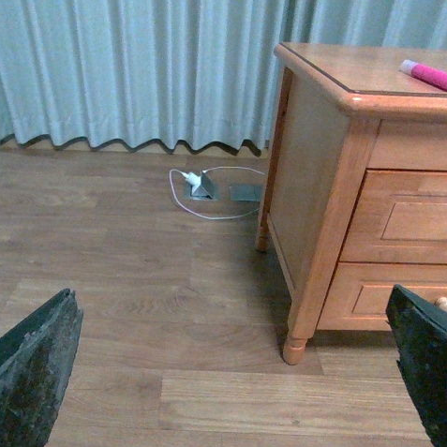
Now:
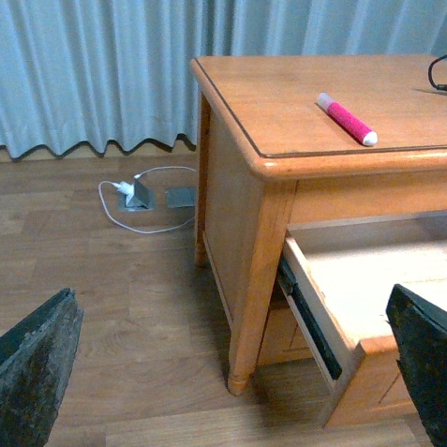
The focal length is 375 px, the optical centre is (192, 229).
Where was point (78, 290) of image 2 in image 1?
[143, 257]
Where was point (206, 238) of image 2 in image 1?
[270, 218]
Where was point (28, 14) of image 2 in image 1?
[125, 19]
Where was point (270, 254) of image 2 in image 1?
[346, 198]
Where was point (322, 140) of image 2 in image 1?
[407, 87]
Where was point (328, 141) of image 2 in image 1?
[413, 88]
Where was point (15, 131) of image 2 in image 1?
[97, 123]
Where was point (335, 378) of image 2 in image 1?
hidden
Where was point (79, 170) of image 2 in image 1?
[150, 162]
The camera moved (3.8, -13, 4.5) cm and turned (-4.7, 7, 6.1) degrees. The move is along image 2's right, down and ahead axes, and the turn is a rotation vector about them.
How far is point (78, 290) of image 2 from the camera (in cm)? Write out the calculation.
In image 1: (143, 257)
Lens distortion: small
Corrected for the turn = (143, 257) rotated by (4.7, -7, -6.1) degrees = (97, 234)
Parallax in y = 234 − 290 = -56 px
Pixels from centre = 234 − 229 = 5 px
Depth = (focal length × move down − pixels from centre × move ahead) ÷ parallax = (375 × (-13) − 5 × 4.5) ÷ (-56) = (-4875 − 22.5) ÷ (-56) = -4897.5 ÷ (-56) = 87.5 cm
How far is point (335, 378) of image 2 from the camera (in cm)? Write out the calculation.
In image 1: hidden, so can't triangulate
Depth by eye ≈ 37.2 cm
